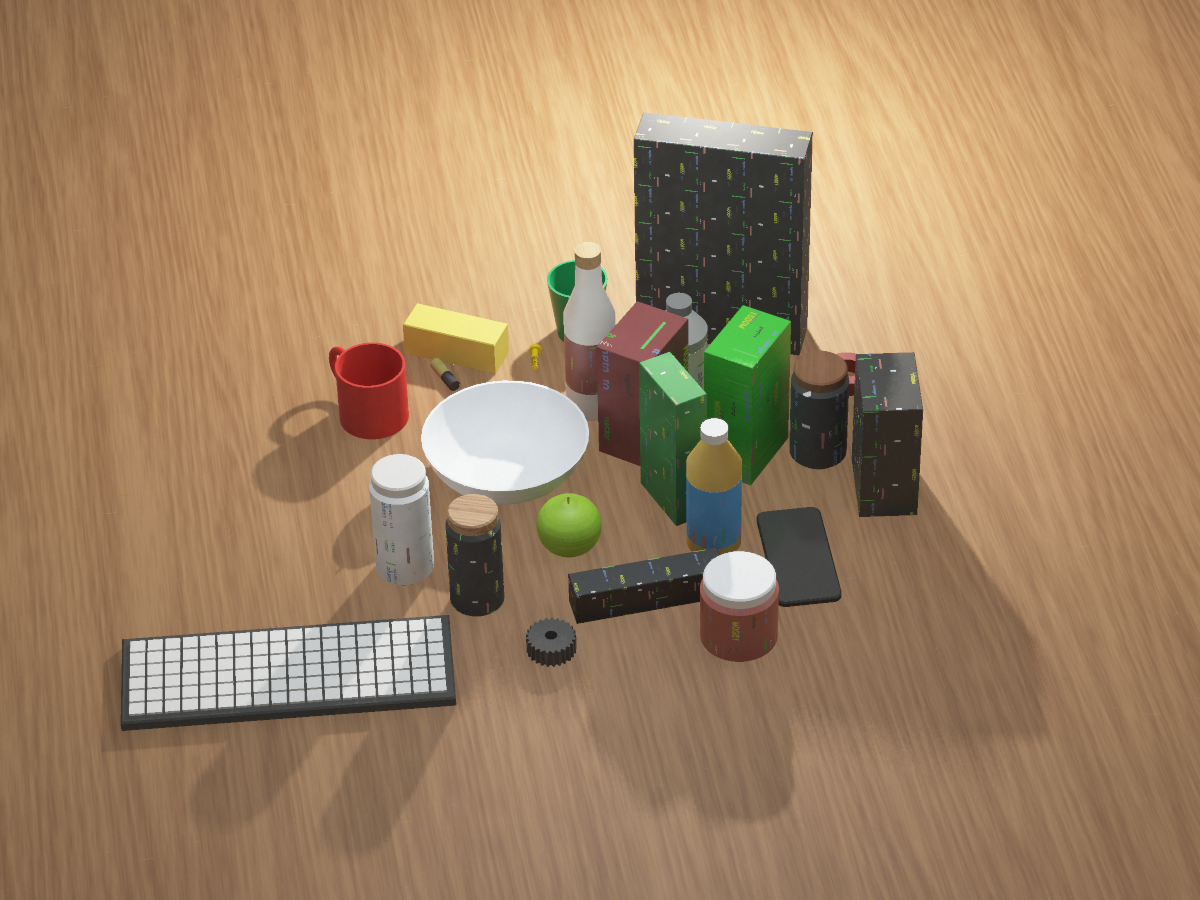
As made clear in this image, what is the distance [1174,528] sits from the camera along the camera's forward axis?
154.73 inches

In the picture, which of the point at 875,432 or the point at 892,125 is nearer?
the point at 875,432

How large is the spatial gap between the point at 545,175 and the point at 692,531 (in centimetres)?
72.8

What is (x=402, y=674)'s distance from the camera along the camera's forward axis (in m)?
3.75

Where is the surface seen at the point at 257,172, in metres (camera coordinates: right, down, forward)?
(-0.438, -0.355, 4.463)

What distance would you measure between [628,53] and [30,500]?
43.82 inches

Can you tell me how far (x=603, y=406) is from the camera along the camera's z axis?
399.5 cm

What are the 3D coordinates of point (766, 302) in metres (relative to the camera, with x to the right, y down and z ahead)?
(0.197, -0.175, 4.126)

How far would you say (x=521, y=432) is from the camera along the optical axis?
4055mm

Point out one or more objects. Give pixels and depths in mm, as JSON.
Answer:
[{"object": "phone", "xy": [799, 556], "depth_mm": 3895}]

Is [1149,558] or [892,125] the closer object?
[1149,558]

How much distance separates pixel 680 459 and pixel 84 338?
80.1 centimetres

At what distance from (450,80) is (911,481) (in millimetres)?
1023

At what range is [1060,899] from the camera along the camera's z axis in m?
3.52

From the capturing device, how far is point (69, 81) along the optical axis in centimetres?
462.1

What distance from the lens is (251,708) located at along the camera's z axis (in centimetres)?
372.4

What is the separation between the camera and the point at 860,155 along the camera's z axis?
4.47 meters

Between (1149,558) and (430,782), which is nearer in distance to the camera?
(430,782)
